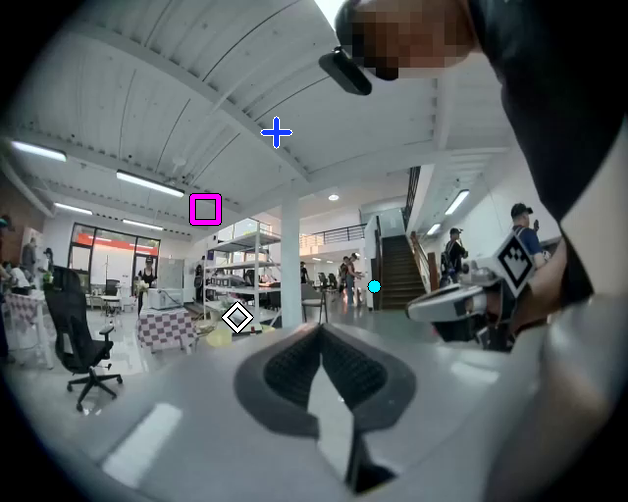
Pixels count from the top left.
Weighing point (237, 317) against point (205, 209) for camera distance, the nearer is point (237, 317).
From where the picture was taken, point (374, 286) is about 3.4m away.
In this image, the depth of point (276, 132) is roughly 1.5m.
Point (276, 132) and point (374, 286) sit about 3.6m from each other.
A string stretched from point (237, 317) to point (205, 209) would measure 2.9m.
